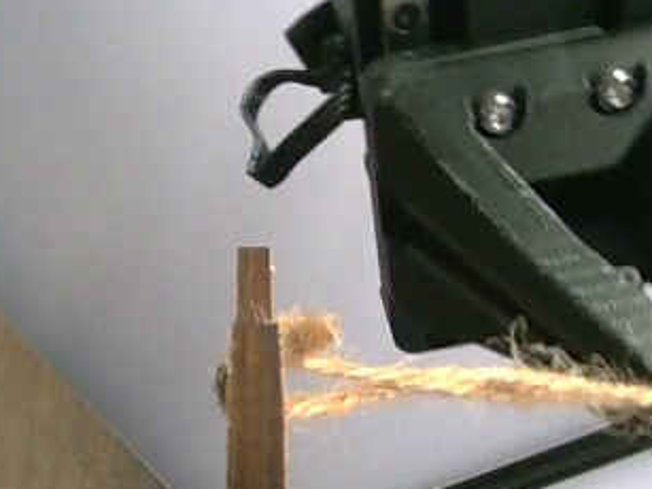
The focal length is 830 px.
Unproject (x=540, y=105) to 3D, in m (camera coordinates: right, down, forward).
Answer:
(0.039, -0.025, 0.158)

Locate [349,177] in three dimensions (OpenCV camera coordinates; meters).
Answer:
(0.019, -0.060, 0.773)

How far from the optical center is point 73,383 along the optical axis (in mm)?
881

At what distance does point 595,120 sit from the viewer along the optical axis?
0.522 feet

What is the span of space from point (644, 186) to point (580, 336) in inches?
2.18

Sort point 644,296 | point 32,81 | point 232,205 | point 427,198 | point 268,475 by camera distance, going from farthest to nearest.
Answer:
point 232,205, point 32,81, point 427,198, point 644,296, point 268,475

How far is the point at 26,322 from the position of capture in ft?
2.732

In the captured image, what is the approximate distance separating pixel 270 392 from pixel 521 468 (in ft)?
3.162

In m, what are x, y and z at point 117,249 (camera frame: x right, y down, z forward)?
(-0.204, 0.005, 0.796)

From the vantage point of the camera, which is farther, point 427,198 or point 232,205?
point 232,205

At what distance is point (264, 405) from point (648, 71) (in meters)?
0.115

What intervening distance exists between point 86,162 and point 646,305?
0.679 m

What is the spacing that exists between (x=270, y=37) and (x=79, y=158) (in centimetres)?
20.4

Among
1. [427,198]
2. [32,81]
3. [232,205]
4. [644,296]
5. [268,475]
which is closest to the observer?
[268,475]

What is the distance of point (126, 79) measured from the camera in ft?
2.324

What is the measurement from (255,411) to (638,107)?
0.113 metres

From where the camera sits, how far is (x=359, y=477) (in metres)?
0.989

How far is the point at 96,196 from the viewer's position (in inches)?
30.09

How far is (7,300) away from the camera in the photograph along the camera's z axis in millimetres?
816

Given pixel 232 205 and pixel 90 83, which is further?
pixel 232 205

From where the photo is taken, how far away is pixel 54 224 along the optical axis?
2.544 ft

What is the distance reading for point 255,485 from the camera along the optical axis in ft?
0.230

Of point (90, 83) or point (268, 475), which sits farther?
point (90, 83)
